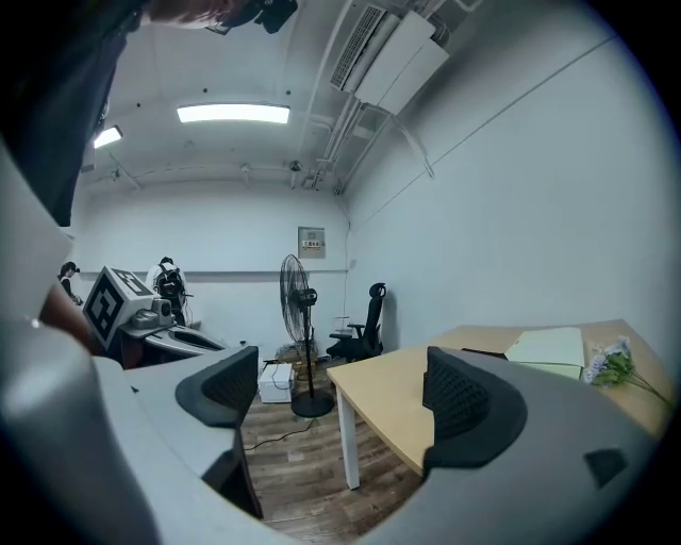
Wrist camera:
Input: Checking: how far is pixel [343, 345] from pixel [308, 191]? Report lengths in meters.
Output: 2.54 meters
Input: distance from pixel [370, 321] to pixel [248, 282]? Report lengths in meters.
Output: 1.79 meters
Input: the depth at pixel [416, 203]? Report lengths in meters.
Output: 1.43 meters
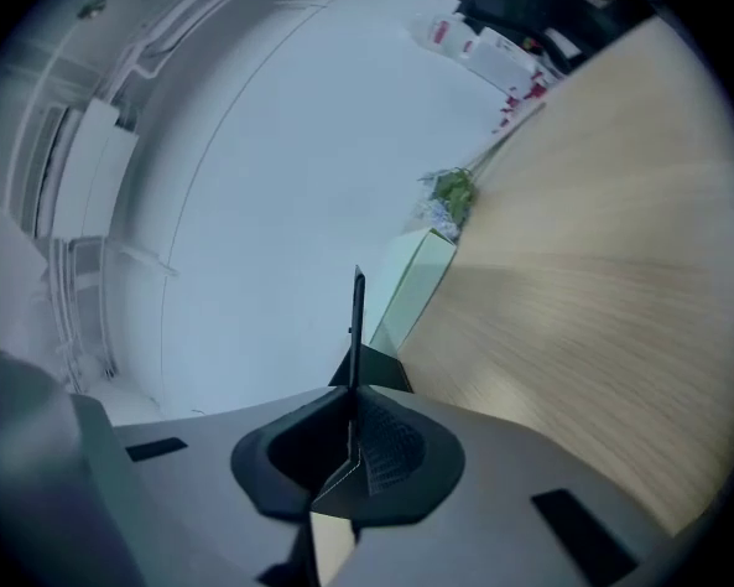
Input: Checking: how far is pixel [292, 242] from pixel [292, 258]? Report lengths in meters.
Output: 0.09 meters
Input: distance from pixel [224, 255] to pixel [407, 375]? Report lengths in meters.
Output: 1.20 meters
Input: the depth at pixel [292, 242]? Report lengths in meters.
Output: 0.96 meters
